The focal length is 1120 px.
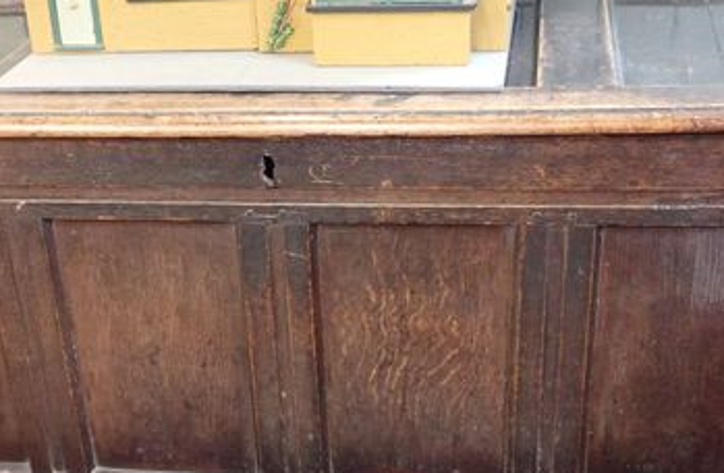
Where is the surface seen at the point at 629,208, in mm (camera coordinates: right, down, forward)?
(329, -34, 1394)

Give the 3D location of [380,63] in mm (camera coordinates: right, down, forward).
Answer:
(25, -236, 1542)

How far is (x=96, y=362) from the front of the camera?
1.62 meters

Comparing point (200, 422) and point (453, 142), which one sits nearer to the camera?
point (453, 142)

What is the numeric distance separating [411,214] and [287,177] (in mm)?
166

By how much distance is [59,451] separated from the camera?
1696mm

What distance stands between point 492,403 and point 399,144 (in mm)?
415

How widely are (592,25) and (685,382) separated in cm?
55

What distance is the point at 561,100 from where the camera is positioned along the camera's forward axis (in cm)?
138

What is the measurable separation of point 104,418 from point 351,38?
67 centimetres

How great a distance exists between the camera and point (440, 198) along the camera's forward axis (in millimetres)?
1423

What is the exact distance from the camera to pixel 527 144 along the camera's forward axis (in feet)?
4.50

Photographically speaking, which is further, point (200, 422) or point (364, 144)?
point (200, 422)

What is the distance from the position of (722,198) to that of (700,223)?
0.04 meters

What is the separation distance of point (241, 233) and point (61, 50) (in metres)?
0.46

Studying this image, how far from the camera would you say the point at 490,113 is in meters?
1.36

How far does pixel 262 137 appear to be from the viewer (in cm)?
140

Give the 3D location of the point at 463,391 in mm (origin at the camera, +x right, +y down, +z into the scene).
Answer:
(142, 216, 1567)

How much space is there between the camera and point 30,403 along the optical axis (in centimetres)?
166

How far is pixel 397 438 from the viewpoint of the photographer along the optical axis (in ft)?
5.31
